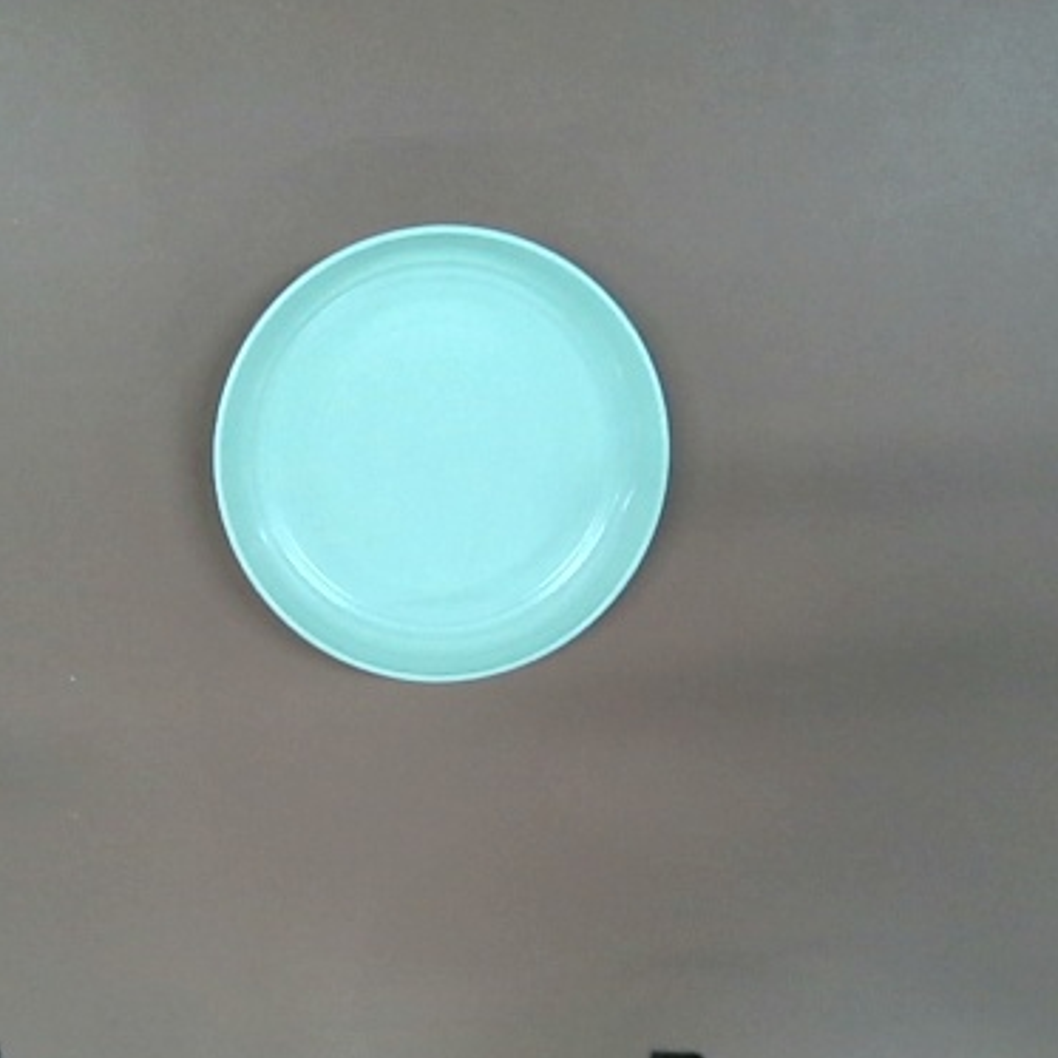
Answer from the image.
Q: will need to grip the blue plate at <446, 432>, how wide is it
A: 7.8 inches
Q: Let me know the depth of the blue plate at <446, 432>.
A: 19.4 inches
